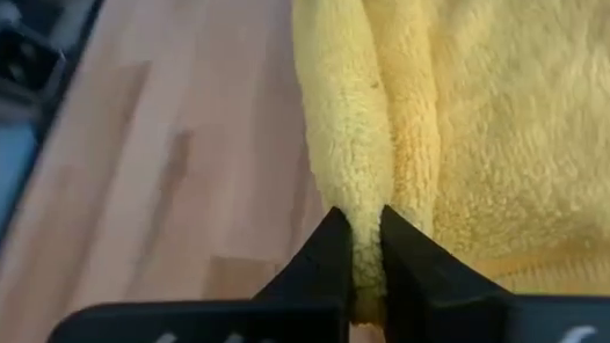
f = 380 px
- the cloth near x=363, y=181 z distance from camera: 10.4cm
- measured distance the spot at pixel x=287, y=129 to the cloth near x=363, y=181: 7.4cm
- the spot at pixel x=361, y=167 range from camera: 10.5cm
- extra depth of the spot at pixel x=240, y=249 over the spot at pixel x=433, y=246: 7.9cm
